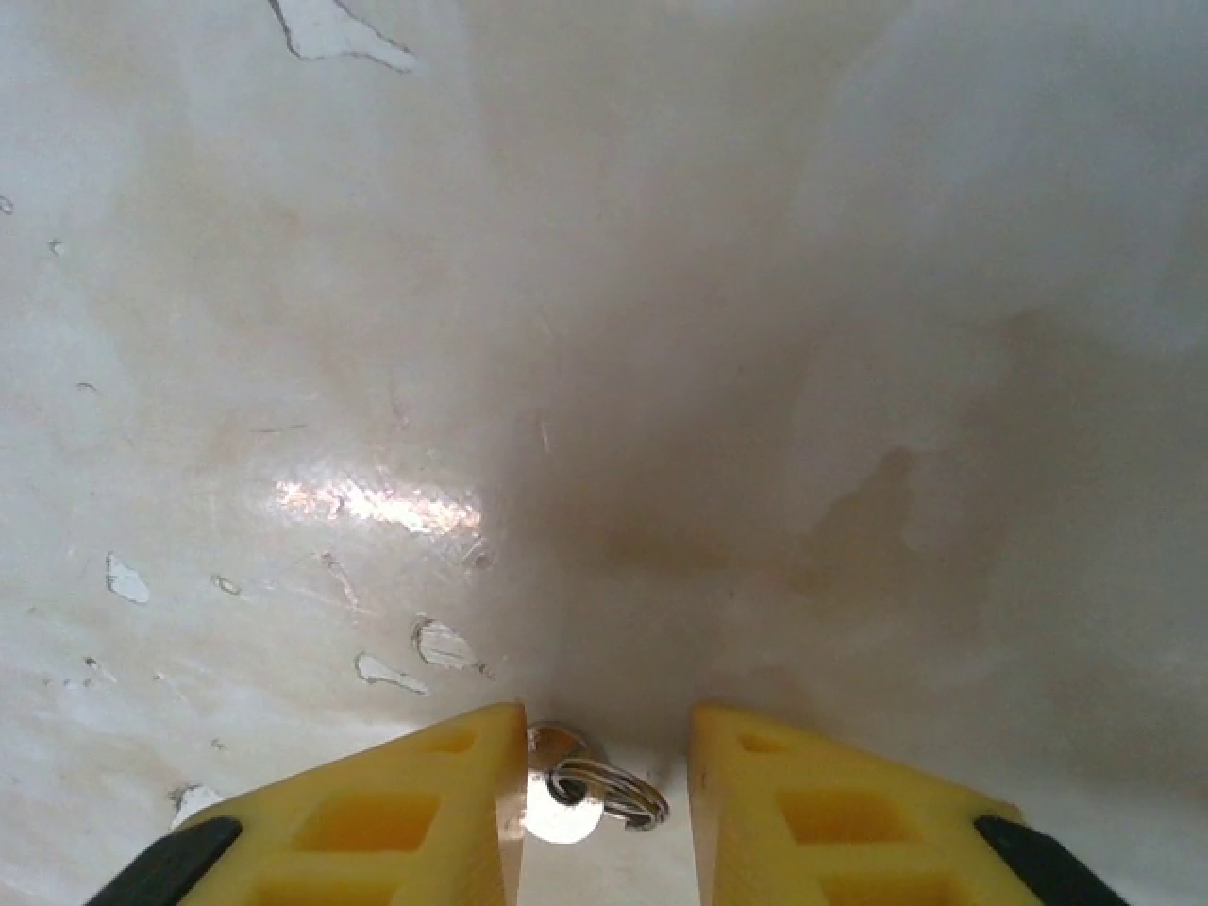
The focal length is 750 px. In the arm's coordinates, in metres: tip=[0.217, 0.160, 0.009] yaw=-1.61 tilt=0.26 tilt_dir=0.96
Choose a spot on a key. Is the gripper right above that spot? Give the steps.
Key: pixel (565, 806)
Going straight down, the gripper lands at: (612, 731)
Offset right in the picture ≈ -0.007 m
Offset up in the picture ≈ -0.012 m
Picture right, in the arm's axes = (cos(yaw), sin(yaw)) = (cos(-1.61), sin(-1.61)) = (-0.039, -0.999)
Picture up, in the arm's axes = (-sin(yaw), cos(yaw)) = (0.999, -0.039)
Move = offset right × picture right + offset up × picture up = -0.007 × (-0.039, -0.999) + (-0.012) × (0.999, -0.039) = (-0.012, 0.007) m
Goal = tip + move = (0.217, 0.160) + (-0.012, 0.007) = (0.205, 0.167) m
Distance to move = √((-0.012)² + 0.007²) = 0.014 m
Lined up (within 0.02 m)? 0.014 < 0.02, so yes
